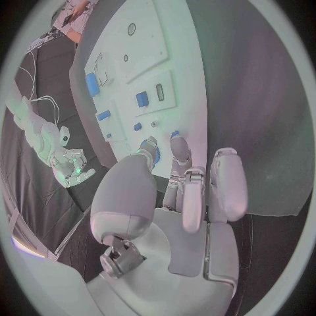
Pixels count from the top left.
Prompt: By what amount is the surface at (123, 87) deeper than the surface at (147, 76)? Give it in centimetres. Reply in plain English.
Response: The surface at (123, 87) is 3.7 centimetres farther back.

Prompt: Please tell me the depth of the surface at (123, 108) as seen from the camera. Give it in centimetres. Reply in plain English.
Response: The surface at (123, 108) sits about 21.1 centimetres away.

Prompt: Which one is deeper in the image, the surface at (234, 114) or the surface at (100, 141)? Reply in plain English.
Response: The surface at (100, 141) is further away.

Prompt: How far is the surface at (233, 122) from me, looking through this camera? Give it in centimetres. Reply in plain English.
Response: Its depth is about 11.3 centimetres.

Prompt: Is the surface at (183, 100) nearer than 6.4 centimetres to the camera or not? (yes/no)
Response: no

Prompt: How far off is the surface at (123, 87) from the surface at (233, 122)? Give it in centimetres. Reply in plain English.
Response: Around 23.7 centimetres, point to point.

